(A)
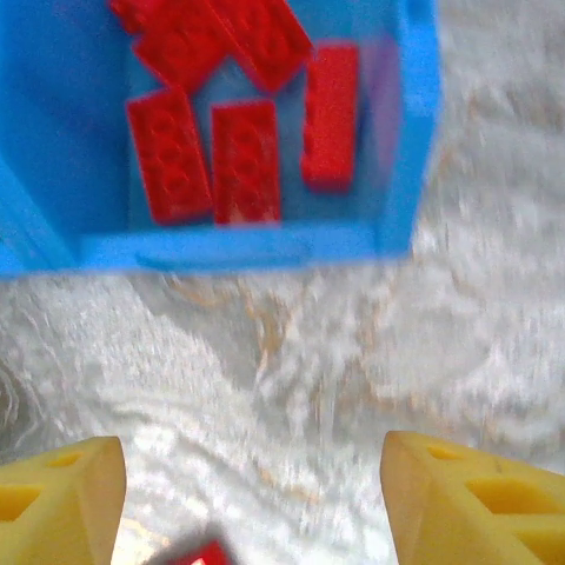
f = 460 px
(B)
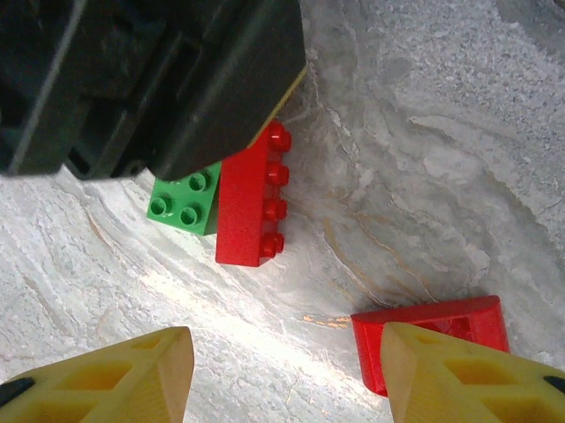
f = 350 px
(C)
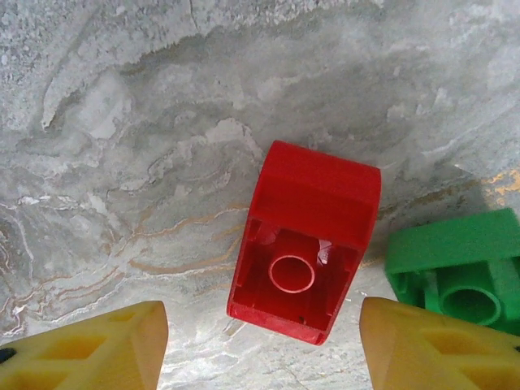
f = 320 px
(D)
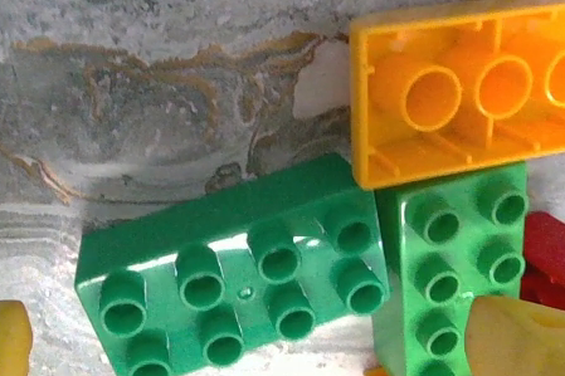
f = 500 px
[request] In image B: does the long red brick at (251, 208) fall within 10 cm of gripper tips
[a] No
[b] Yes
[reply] b
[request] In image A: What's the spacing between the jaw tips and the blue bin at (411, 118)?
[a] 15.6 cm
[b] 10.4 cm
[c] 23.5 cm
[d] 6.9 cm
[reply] b
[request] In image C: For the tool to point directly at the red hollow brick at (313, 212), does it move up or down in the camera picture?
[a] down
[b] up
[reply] b
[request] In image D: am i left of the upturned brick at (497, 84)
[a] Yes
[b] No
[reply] a
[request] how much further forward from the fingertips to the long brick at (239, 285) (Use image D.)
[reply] 1.2 cm.
